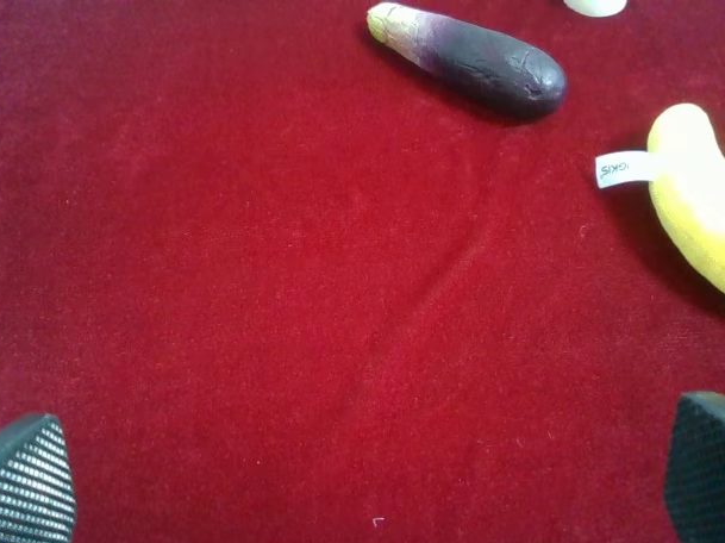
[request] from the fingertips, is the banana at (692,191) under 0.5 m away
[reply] yes
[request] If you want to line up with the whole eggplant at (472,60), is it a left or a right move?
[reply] right
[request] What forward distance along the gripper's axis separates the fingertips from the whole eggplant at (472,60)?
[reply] 39.4 cm
